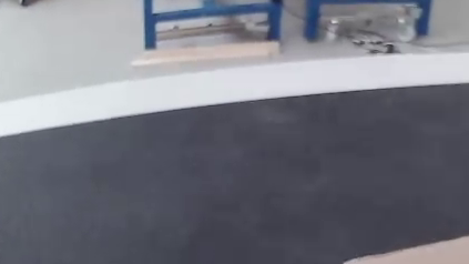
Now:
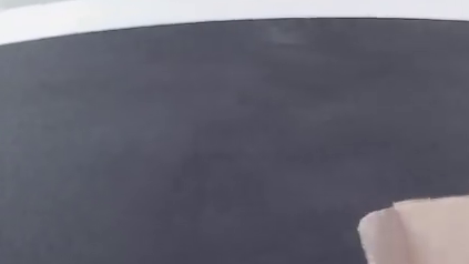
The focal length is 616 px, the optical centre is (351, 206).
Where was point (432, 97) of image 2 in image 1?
[414, 160]
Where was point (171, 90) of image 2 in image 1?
[179, 172]
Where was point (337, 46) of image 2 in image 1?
[327, 120]
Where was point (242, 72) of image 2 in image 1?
[242, 152]
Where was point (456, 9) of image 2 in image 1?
[439, 73]
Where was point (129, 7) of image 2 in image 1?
[136, 94]
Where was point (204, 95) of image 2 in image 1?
[209, 175]
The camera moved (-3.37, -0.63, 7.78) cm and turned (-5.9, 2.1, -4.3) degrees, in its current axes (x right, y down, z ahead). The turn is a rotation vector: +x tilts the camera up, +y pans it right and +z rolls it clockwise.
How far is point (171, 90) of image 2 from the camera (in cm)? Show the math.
Same point in image 1: (179, 172)
Lens distortion: too large to triangulate
Estimated depth: about 60.8 cm
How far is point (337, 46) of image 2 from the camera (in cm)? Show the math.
Same point in image 1: (327, 120)
Lens distortion: too large to triangulate
Estimated depth: about 73.9 cm
